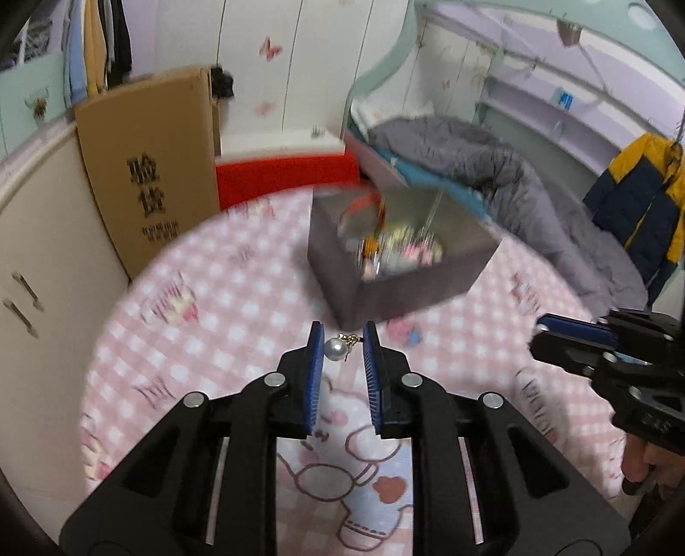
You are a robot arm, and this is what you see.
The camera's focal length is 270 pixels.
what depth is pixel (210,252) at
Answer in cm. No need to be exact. 23
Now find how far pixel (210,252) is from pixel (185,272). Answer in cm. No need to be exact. 3
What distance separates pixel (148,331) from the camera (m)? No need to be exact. 0.17
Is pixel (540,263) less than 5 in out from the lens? nope
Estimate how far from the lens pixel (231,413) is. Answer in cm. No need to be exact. 7
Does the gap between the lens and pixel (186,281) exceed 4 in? yep
